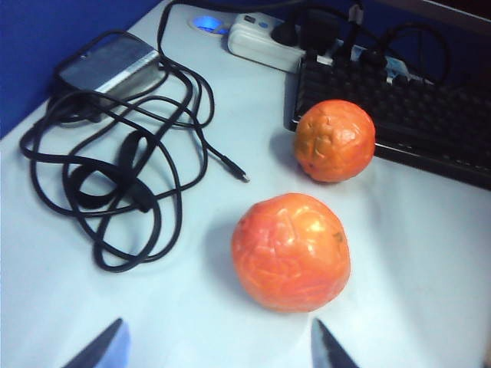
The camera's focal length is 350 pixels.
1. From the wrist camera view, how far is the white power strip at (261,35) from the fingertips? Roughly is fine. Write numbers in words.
forty-four centimetres
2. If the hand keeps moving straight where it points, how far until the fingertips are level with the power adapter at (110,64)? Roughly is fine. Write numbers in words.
twenty-eight centimetres
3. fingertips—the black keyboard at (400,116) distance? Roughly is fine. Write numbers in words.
thirty-eight centimetres
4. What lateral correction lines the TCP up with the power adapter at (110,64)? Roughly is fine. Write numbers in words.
thirteen centimetres to the left
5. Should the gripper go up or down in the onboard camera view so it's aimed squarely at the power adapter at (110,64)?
up
